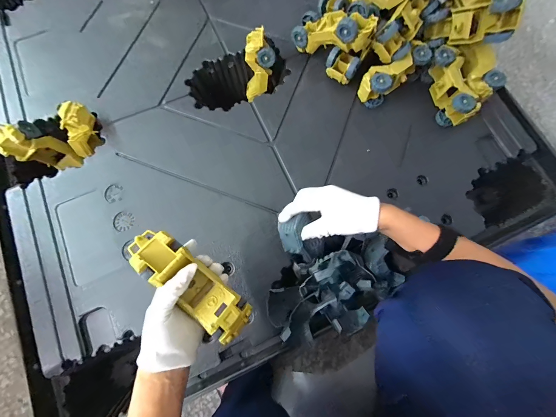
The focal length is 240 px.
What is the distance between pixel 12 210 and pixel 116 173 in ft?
0.649

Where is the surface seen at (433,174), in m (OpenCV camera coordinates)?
(0.311, -0.068, 0.482)

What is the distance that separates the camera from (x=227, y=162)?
1.606 ft

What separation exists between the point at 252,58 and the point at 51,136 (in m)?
0.464

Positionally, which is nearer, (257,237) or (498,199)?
(257,237)

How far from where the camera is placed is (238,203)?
462 millimetres

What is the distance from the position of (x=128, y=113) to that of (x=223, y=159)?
0.227m

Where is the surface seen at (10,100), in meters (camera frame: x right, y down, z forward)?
(-0.563, -0.227, 0.506)

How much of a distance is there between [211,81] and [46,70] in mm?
350

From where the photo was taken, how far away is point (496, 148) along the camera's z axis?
19.15 inches

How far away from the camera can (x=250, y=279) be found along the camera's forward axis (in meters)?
0.438

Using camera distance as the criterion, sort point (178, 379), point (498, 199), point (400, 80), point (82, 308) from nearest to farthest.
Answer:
point (178, 379), point (82, 308), point (400, 80), point (498, 199)

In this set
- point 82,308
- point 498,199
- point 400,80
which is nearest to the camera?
point 82,308

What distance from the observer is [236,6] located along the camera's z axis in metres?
0.581

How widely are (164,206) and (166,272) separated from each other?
0.215 meters

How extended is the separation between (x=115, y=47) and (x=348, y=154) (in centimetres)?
56.4

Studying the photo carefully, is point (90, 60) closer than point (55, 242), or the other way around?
point (55, 242)

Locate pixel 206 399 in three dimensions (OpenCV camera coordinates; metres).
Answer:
(-0.154, 0.411, 0.517)

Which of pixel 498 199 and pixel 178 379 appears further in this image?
pixel 498 199

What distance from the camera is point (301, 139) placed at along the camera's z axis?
1.662ft

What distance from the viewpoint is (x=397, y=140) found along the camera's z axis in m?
0.488

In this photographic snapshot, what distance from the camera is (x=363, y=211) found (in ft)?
1.126

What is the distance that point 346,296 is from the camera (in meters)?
0.400
